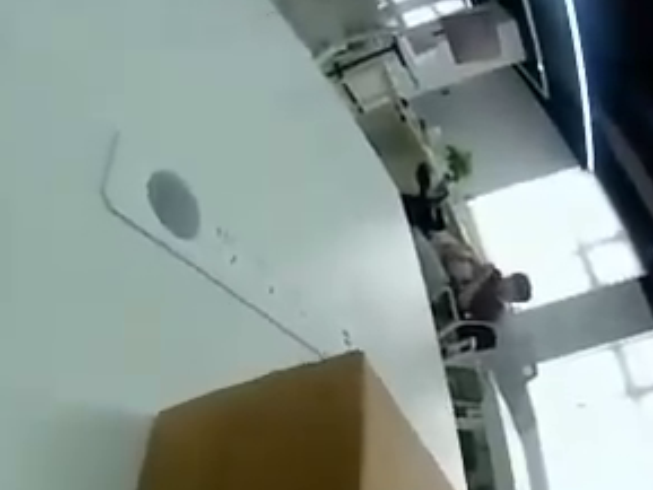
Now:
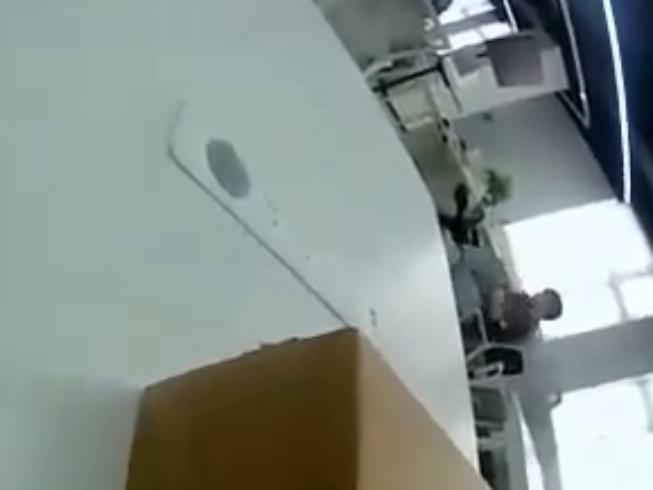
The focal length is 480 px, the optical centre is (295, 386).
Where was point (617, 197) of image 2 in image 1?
[581, 165]
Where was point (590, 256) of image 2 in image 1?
[557, 226]
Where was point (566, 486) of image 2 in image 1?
[547, 458]
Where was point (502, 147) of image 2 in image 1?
[461, 120]
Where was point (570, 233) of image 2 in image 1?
[535, 203]
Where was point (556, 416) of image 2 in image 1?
[533, 388]
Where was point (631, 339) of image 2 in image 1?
[602, 306]
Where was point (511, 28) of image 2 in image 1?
[466, 3]
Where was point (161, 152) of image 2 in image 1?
[96, 203]
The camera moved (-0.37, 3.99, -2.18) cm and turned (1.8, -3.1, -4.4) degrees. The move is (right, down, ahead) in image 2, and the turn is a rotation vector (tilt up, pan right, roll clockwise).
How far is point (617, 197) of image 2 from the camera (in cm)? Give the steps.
In image 1: (581, 165)
Lens distortion: too large to triangulate
Depth by eye ≈ 474.0 cm
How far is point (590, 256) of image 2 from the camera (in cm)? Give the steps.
In image 1: (557, 226)
Lens distortion: too large to triangulate
Depth by eye ≈ 484.0 cm
